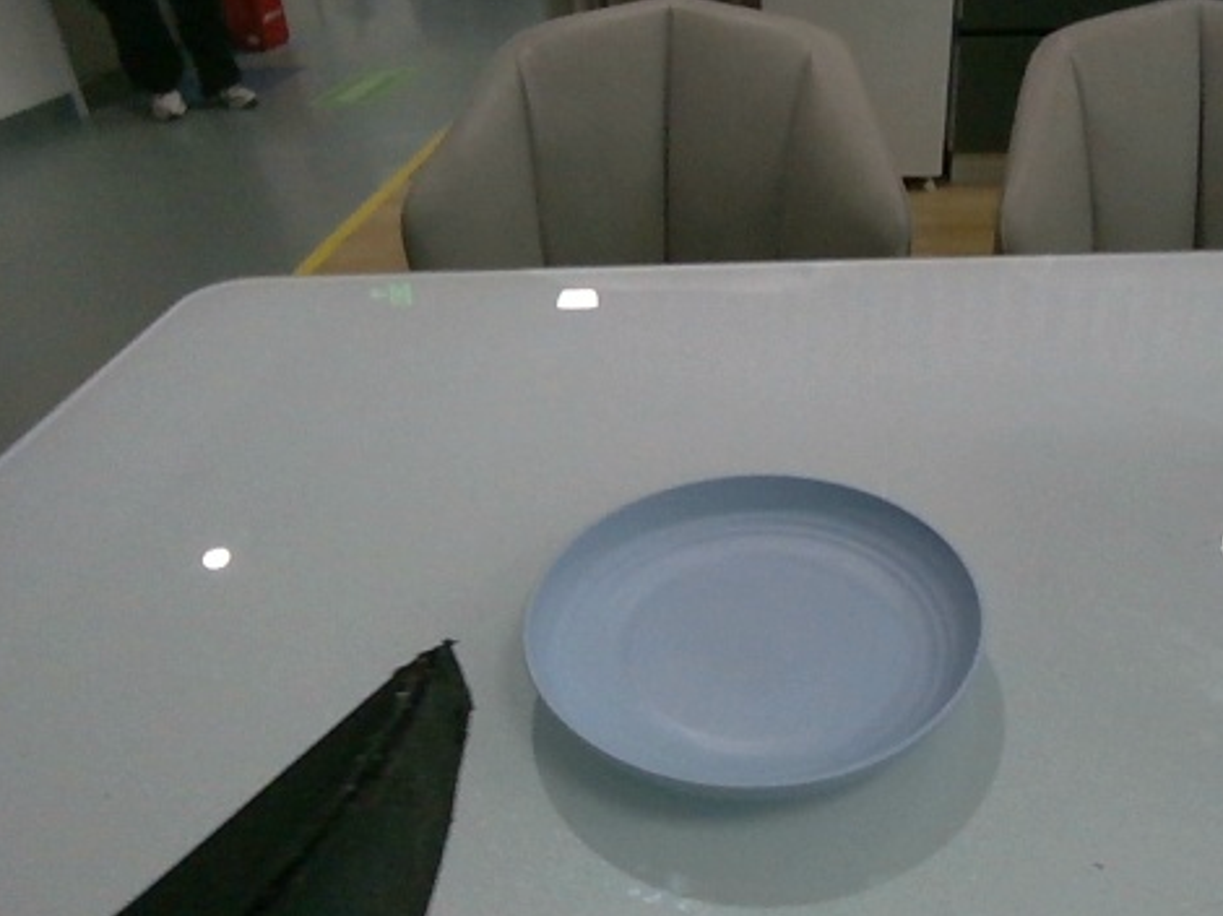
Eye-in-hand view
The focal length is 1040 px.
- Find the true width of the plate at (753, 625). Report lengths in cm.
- Around 19.3 cm across.
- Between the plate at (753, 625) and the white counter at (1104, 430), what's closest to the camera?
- The plate is nearer the lens.
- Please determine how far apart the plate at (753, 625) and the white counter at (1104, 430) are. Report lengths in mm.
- Straight line: 271 mm.
